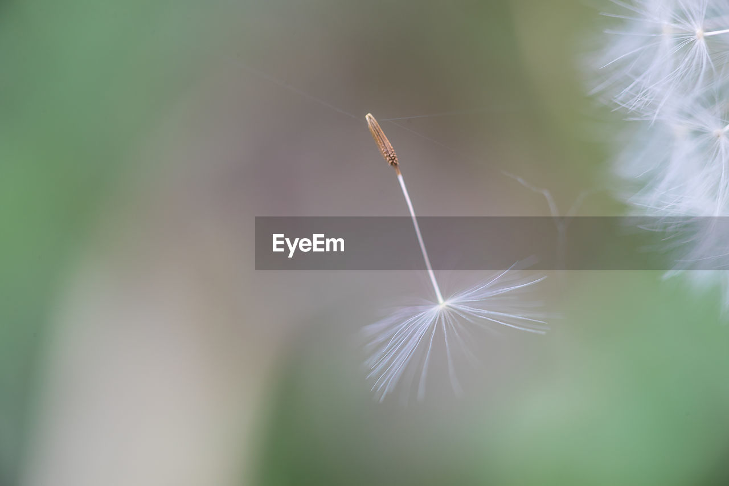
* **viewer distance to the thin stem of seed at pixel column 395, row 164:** 0.028 m.
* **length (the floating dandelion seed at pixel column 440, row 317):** 0.017 m.
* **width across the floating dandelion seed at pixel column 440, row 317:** 0.011 m.
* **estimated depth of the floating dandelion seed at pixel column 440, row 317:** 0.029 m.
